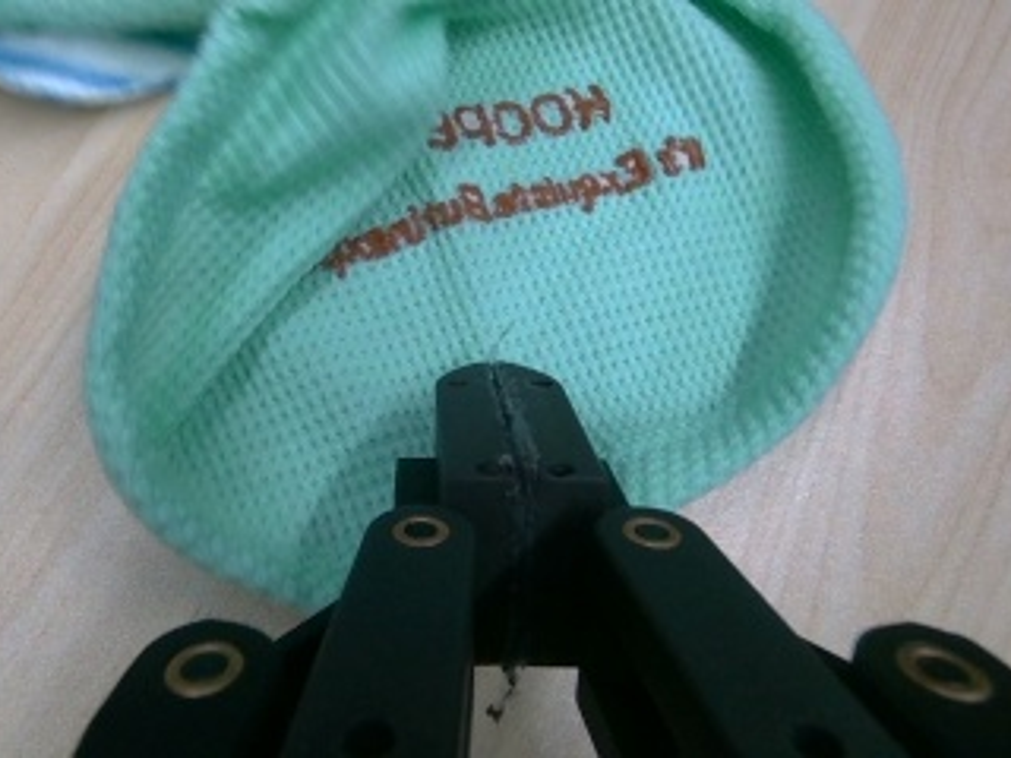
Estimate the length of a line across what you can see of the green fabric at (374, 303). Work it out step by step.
Actual size ≈ 12.8 cm
Edge pixels: (99, 303), (879, 303)
Size in pixels = 879 − 99 = 780 px
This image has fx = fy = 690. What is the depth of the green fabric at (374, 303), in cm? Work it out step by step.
Distance = focal length × actual size ÷ size in pixels = 690 × 12.8 ÷ 780 = 11.3 cm
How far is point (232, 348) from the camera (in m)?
0.096
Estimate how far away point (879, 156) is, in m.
0.123
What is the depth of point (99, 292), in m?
0.103
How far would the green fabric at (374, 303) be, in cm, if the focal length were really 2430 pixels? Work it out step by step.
Distance = focal length × actual size ÷ size in pixels = 2430 × 12.8 ÷ 780 = 39.9 cm
